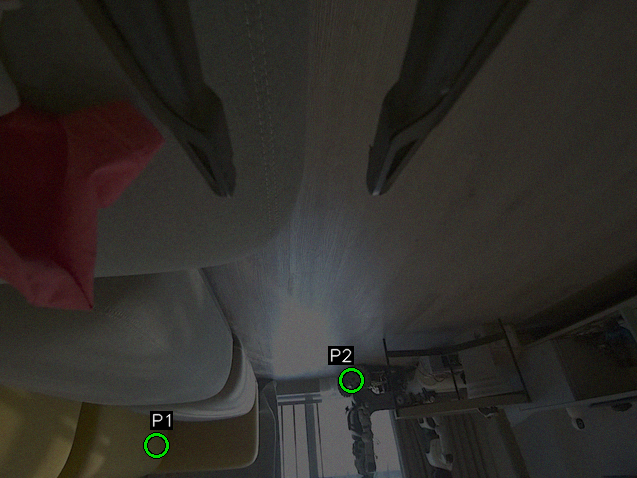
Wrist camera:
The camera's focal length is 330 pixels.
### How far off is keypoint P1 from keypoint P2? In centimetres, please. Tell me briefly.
They're about 160.2 centimeters apart.

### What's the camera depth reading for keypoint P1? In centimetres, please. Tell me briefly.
Estimated at 195.8 centimeters.

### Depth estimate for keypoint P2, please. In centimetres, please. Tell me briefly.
About 293.6 centimeters from the camera.

